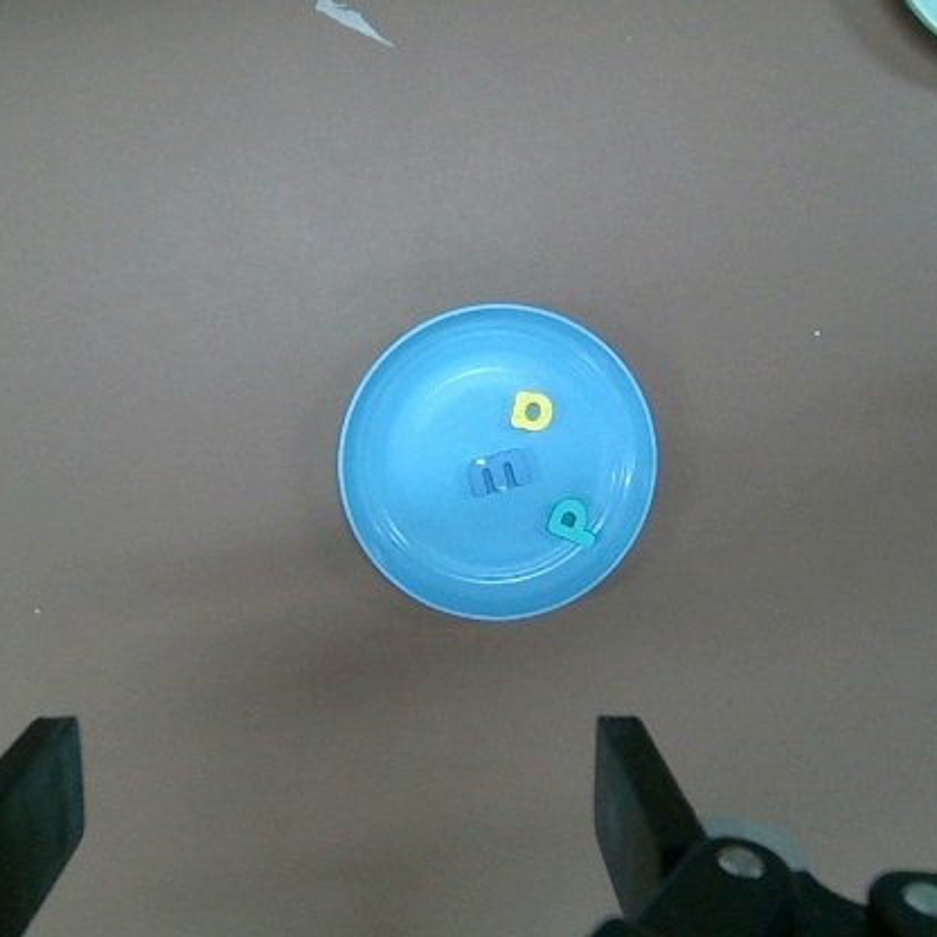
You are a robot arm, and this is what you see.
> How distant is the blue plate at x=496, y=442 from the gripper fingertips in meters? Leave out the unit.
0.40
